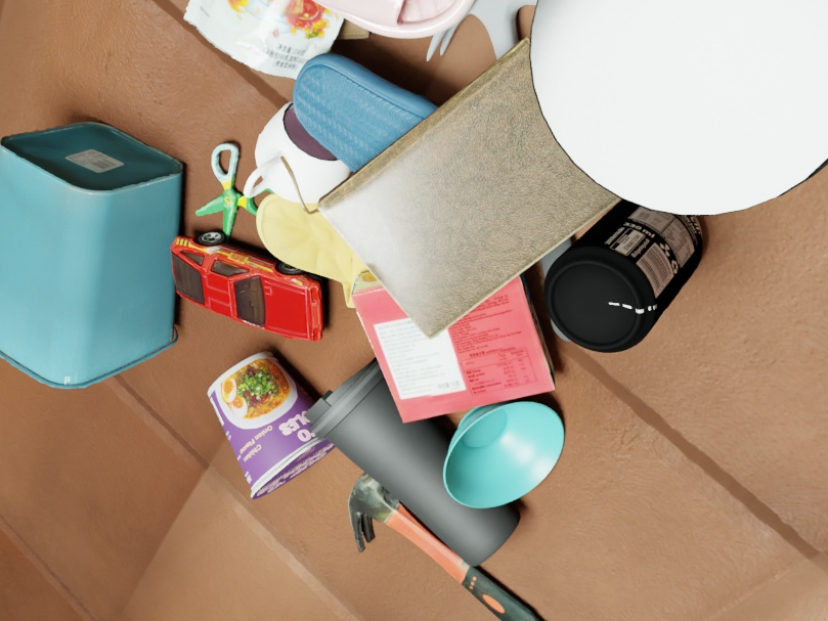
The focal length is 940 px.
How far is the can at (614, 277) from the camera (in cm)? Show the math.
Edges: (664, 212), (568, 340)
Actual size across the view ~ 11.9 cm
Apparent size = sqrt((664 - 568)**2 + (340 - 212)**2) = 160 px
Depth = focal length * actual size / apparent size = 940 * 11.9 / 160 = 69.9 cm
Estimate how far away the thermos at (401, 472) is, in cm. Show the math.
Edges: (336, 388), (501, 546)
Actual size across the view ~ 22.5 cm
Apparent size = sqrt((501 - 336)**2 + (546 - 388)**2) = 228 px
Depth = focal length * actual size / apparent size = 940 * 22.5 / 228 = 92.8 cm
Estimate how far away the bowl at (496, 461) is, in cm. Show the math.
Edges: (446, 454), (560, 454)
Actual size across the view ~ 10.7 cm
Apparent size = 560 - 446 = 114 px
Depth = focal length * actual size / apparent size = 940 * 10.7 / 114 = 88.2 cm
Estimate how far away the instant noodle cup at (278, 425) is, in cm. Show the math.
Edges: (242, 360), (294, 477)
Actual size across the view ~ 13.8 cm
Apparent size = sqrt((294 - 242)**2 + (477 - 360)**2) = 128 px
Depth = focal length * actual size / apparent size = 940 * 13.8 / 128 = 101.3 cm
